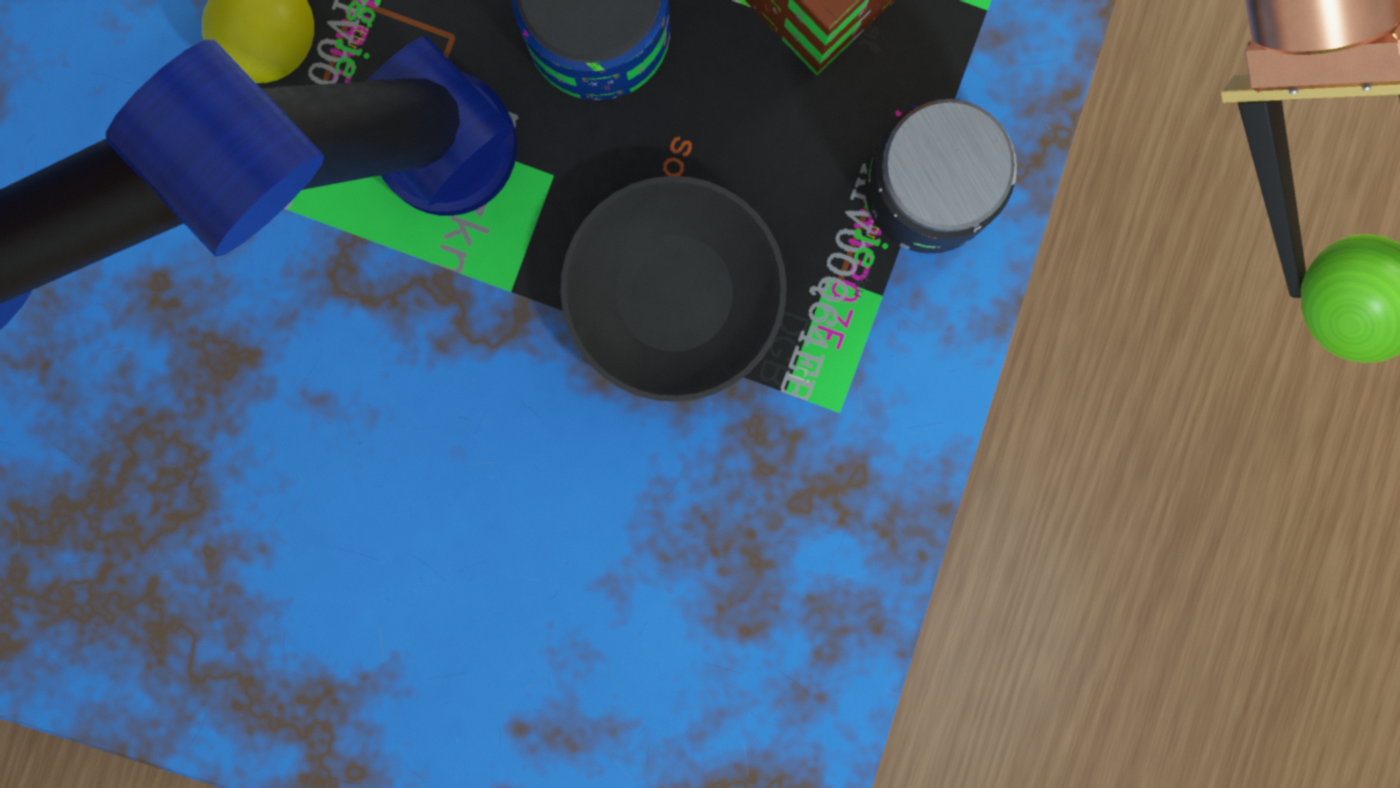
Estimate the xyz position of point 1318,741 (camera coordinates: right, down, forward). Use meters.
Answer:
(0.472, 0.265, 2.306)

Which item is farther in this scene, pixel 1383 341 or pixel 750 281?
pixel 750 281

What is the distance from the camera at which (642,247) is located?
1563mm

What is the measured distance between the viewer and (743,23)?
1570 millimetres

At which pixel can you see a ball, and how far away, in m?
(261, 34), 1.515 m

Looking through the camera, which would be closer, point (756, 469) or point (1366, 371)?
point (756, 469)

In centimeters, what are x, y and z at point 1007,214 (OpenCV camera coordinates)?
(16.0, -9.3, 156.7)

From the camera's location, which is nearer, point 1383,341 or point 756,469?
point 1383,341

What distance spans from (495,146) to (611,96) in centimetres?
10.9

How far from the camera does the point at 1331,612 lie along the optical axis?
2.309m

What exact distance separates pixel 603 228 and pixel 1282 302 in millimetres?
917

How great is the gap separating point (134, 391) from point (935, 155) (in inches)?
17.27

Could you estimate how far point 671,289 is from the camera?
1.562 metres

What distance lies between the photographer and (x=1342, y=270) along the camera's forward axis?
1.405 meters

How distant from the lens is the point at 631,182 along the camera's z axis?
5.144ft

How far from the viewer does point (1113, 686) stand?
7.571 feet

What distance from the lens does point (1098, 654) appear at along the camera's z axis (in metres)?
2.308

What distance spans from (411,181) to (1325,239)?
1070 millimetres
